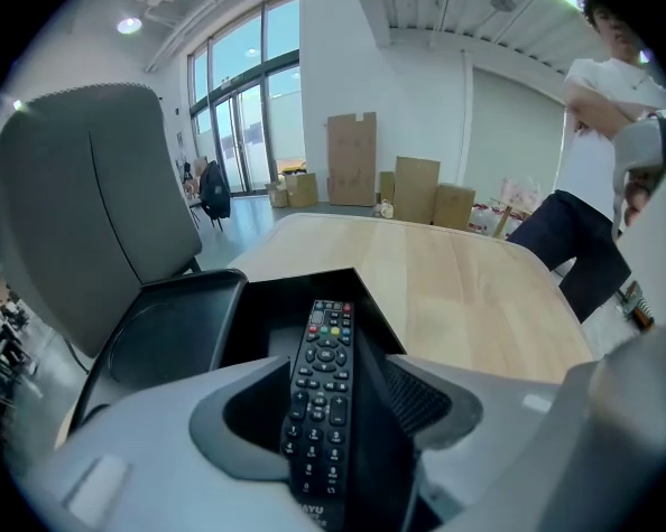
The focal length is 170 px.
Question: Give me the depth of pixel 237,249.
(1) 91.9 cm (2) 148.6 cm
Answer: (2) 148.6 cm

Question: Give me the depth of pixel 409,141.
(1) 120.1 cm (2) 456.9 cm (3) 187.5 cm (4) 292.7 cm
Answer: (3) 187.5 cm

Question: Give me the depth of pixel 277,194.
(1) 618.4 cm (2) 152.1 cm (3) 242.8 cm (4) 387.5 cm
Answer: (3) 242.8 cm

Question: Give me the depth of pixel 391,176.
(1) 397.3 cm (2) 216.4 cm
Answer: (2) 216.4 cm

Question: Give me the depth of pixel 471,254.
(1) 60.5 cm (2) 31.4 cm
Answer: (2) 31.4 cm

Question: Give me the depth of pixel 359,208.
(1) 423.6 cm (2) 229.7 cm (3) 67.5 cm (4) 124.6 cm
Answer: (2) 229.7 cm

